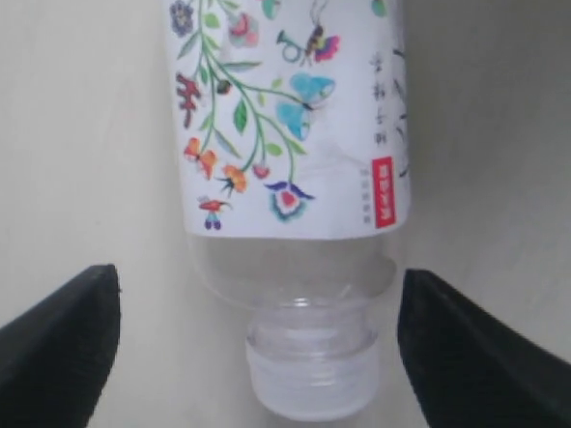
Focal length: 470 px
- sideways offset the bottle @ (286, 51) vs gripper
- 0.4 cm to the right
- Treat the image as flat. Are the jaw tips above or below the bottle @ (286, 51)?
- below
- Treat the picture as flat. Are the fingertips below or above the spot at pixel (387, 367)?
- above
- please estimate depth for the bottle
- 10.7 cm
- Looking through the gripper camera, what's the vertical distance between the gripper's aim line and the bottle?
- 6.0 cm up
